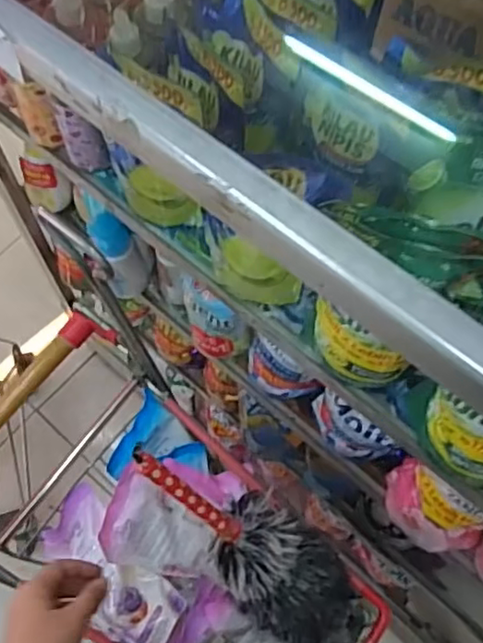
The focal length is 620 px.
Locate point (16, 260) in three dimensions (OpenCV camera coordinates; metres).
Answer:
(-0.722, -0.194, 1.928)

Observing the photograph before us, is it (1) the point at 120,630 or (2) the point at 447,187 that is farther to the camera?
(1) the point at 120,630

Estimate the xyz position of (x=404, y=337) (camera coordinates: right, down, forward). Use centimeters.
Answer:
(10.3, 1.0, 40.9)

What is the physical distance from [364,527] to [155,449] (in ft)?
1.15

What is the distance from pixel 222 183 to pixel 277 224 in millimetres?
50

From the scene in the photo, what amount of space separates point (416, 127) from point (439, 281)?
14.6 centimetres

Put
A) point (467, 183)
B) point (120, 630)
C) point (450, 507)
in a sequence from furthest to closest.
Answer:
point (120, 630), point (450, 507), point (467, 183)

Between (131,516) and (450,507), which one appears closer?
(450,507)

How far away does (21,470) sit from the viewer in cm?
127.7

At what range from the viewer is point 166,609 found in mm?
800

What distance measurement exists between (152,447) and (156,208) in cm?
34.7

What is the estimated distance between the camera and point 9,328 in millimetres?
1971

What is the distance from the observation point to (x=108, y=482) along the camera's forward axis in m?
0.84

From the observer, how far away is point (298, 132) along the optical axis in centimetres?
61.6

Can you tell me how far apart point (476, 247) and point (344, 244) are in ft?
0.34

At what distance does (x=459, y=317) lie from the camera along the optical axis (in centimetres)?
39.2

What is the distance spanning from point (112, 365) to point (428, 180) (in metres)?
1.12

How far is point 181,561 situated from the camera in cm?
85.5

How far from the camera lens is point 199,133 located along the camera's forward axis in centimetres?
45.3

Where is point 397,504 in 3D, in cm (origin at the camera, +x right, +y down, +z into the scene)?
(17.8, 21.2, 74.7)

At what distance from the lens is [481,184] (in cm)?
50.8

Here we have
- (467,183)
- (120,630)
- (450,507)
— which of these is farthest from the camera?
(120,630)

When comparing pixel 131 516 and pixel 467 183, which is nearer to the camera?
pixel 467 183
